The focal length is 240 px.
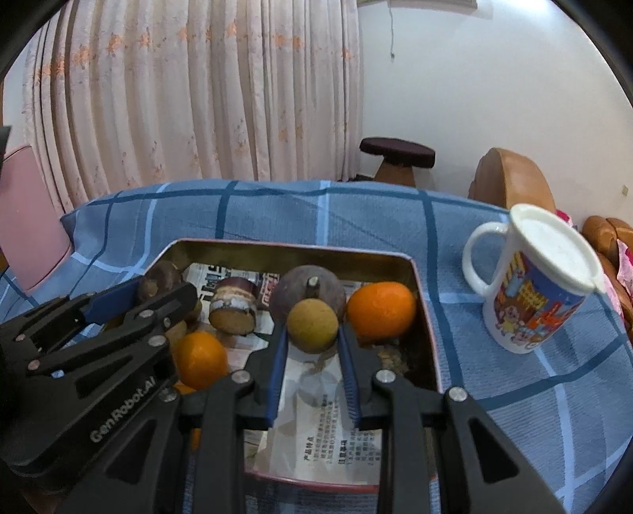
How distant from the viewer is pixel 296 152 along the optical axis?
63.53 inches

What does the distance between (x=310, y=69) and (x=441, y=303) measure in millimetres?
1914

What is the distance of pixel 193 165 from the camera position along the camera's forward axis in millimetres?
1046

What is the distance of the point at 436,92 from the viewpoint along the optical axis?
1.481 m

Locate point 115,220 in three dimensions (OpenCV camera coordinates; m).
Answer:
(-0.273, -0.071, 0.257)

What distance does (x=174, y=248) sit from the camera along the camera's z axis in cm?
18.8

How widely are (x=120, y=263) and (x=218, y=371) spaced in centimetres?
23.1

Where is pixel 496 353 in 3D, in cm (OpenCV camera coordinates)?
(15.4, 6.8, 14.6)

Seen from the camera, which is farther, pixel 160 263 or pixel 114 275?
pixel 114 275

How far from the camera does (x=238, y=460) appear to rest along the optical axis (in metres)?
0.045

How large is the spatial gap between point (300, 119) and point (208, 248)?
167.8 centimetres

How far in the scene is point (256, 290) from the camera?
0.580 ft

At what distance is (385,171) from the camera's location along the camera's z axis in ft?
5.767

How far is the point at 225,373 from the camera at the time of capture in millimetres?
131

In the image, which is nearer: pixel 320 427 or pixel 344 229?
pixel 320 427

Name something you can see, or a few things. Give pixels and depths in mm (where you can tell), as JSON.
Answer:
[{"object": "orange", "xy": [380, 308], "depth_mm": 139}, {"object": "small tan round fruit", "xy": [313, 324], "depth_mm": 112}, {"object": "purple stemmed fruit", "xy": [311, 291], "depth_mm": 130}, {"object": "white lidded cartoon mug", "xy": [534, 277]}]

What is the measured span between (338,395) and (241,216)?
0.612 feet

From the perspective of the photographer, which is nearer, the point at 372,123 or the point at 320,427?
the point at 320,427
